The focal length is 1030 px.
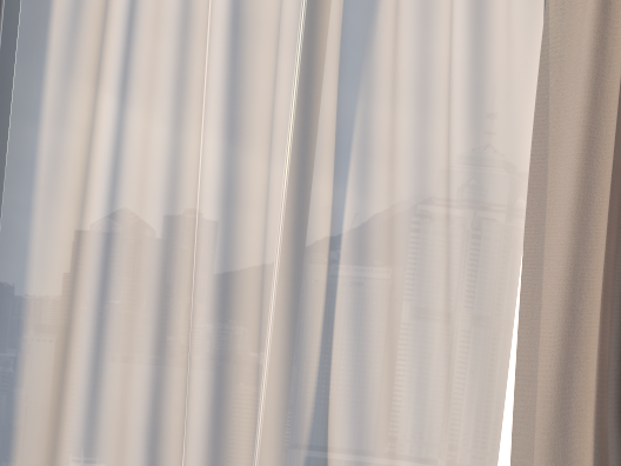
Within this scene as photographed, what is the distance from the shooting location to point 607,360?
2967 millimetres

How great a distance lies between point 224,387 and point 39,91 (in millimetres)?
878

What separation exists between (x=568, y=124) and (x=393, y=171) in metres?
0.54

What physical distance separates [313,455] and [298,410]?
0.42 ft

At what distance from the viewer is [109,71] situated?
2.64 metres

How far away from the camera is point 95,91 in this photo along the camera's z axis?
8.45 feet

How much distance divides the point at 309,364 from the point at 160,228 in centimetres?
53

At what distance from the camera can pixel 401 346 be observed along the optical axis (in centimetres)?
288

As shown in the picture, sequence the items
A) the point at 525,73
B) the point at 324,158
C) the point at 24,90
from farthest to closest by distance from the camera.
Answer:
the point at 525,73
the point at 324,158
the point at 24,90

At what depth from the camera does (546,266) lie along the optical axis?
2940mm

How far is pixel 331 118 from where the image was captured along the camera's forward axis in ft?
8.91

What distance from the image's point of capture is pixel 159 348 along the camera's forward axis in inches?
104

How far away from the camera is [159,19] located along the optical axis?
8.57ft

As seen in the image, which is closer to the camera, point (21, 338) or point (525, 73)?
point (21, 338)

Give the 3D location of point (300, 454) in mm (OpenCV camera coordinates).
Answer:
(-27, 594, 2759)

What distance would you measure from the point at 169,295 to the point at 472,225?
89cm

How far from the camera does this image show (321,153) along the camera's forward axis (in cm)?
271

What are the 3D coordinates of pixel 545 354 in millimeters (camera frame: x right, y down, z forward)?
(677, 351, 2958)

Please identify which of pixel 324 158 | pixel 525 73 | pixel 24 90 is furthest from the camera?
pixel 525 73

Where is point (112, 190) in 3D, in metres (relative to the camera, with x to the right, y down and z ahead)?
(-0.50, -0.11, 2.63)

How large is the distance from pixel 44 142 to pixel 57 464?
814 mm

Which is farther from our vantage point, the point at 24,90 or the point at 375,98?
the point at 375,98

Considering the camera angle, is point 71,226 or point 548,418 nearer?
point 71,226
